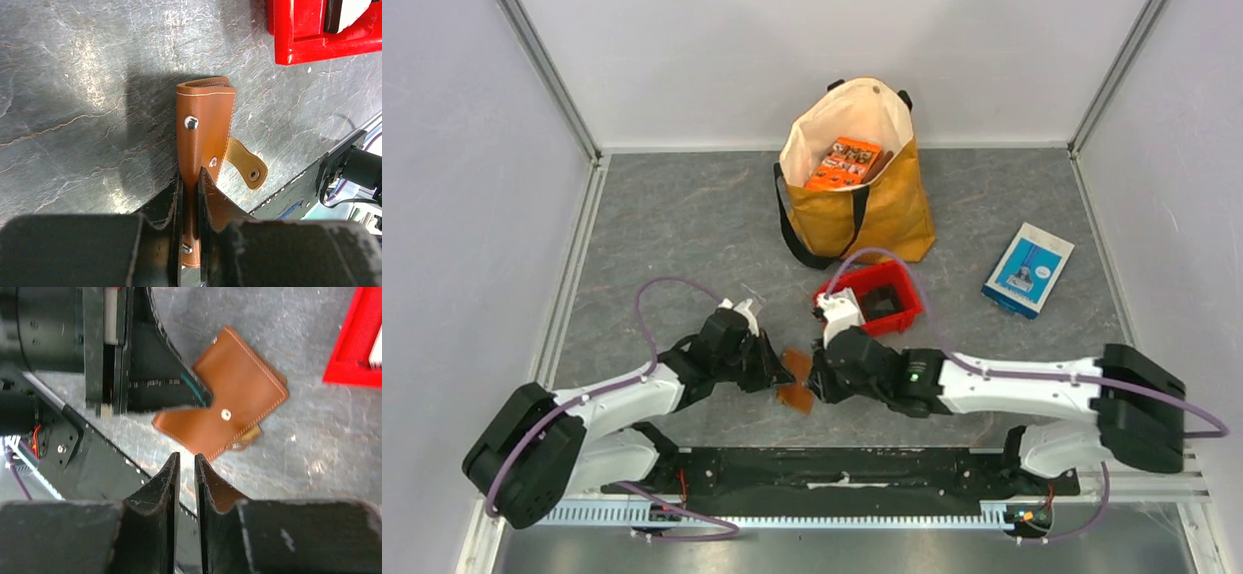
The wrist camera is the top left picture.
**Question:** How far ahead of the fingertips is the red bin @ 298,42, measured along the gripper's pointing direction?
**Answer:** 57 mm

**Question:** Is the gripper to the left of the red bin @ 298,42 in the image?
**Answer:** yep

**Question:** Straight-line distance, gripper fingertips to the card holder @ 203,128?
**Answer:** 45 mm

